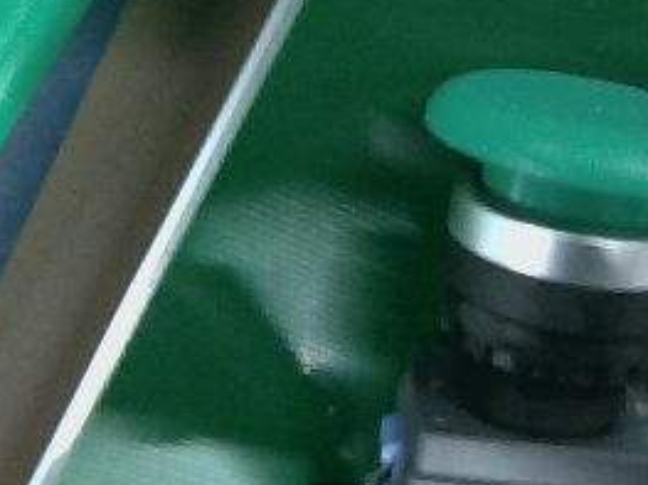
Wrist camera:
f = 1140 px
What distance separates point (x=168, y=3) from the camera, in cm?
~21.3 centimeters.
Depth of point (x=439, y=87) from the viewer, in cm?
~14.7 centimeters.
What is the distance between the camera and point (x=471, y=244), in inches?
~5.4 inches.
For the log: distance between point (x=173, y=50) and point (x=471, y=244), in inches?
~3.9 inches.
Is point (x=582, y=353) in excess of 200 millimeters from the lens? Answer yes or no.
No.
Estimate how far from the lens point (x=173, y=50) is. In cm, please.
~21.5 centimeters.
